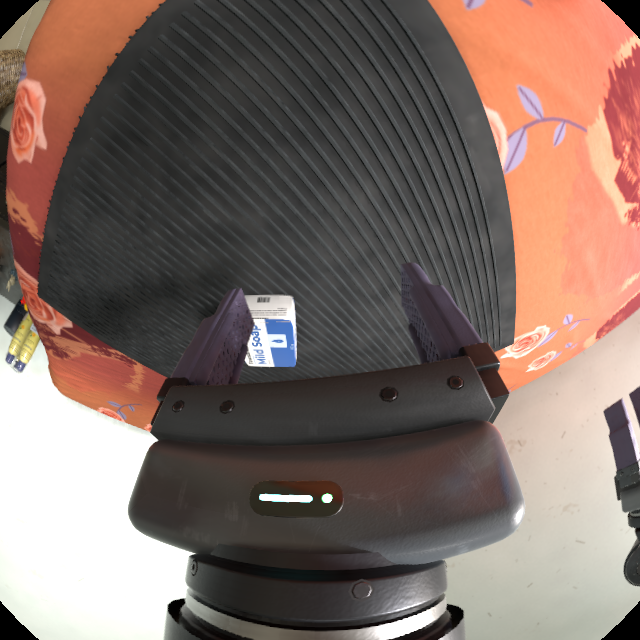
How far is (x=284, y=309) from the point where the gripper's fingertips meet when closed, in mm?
98

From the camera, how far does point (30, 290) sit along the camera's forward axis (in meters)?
0.222

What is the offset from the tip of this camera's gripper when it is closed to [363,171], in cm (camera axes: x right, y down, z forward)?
(3.0, -9.3, 1.0)

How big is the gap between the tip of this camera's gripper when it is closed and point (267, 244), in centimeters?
9.1

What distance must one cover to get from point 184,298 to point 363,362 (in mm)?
257

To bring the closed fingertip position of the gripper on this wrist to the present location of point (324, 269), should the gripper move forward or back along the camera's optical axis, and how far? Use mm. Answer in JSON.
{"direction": "forward", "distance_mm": 83}

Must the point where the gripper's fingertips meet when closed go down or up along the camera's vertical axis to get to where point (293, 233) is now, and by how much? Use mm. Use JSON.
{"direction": "up", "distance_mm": 57}

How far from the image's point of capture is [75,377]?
45.5 centimetres

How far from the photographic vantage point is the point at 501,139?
0.433 feet

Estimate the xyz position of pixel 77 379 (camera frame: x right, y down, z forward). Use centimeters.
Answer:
(-65.6, 16.1, 46.0)

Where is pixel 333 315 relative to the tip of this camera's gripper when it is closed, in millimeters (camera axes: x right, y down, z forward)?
(13, 10, 132)

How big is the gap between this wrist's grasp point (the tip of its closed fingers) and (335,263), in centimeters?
8.7

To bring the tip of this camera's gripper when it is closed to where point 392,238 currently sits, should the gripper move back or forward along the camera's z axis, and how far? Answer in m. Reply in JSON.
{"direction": "forward", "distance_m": 0.057}

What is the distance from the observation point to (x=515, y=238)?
0.206 m

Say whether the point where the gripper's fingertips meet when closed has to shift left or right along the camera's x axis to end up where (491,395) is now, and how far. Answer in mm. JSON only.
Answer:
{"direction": "right", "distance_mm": 49}

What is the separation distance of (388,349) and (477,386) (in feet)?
0.970

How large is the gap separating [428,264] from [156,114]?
266mm

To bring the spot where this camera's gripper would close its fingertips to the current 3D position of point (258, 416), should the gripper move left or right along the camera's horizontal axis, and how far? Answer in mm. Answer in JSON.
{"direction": "left", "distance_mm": 17}

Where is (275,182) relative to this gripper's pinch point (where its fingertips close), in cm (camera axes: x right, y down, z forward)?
(-3.4, -8.6, 1.6)

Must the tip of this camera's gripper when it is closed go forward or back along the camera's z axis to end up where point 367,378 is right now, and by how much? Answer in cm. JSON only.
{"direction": "back", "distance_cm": 8.7}
